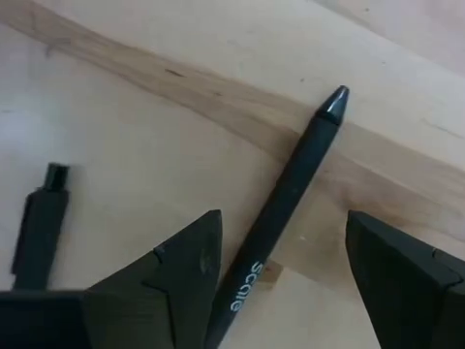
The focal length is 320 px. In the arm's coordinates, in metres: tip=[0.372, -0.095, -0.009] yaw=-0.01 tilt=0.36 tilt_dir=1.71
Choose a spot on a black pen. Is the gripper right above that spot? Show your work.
Black pen: pixel (281, 209)
Going straight down, the gripper lands at: (290, 225)
Offset right in the image ≈ -0.003 m
Offset up in the image ≈ 0.006 m
Image right, in the arm's axes = (cos(yaw), sin(yaw)) = (cos(-0.01), sin(-0.01)) = (1.000, -0.010)
Image up, in the arm's axes = (-sin(yaw), cos(yaw)) = (0.010, 1.000)
Move = offset right × image right + offset up × image up = -0.003 × (1.000, -0.010) + 0.006 × (0.010, 1.000) = (-0.003, 0.006) m
Target = tip + move = (0.372, -0.095) + (-0.003, 0.006) = (0.369, -0.089) m
Length of the move = √((-0.003)² + 0.006²) = 0.007 m
Lined up (within 0.02 m)? 0.007 < 0.02, so yes
